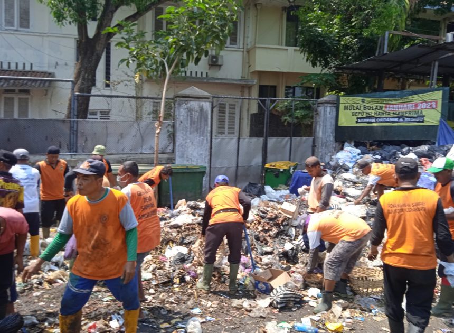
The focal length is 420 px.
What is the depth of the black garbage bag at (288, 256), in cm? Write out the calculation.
Edge pixels: (278, 256), (298, 256)
Physical size ≈ 29.0 cm
Apparent size = 298 - 278 = 20 px
Distance from the camera = focal length * physical size / apparent size = 420 * 29.0 / 20 = 609.0 cm
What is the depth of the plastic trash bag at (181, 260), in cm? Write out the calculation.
Edge pixels: (171, 260), (193, 256)
Physical size ≈ 32.4 cm
Apparent size = sqrt((193 - 171)^2 + (260 - 256)^2) = 22 px
Distance from the camera = focal length * physical size / apparent size = 420 * 32.4 / 22 = 618.5 cm
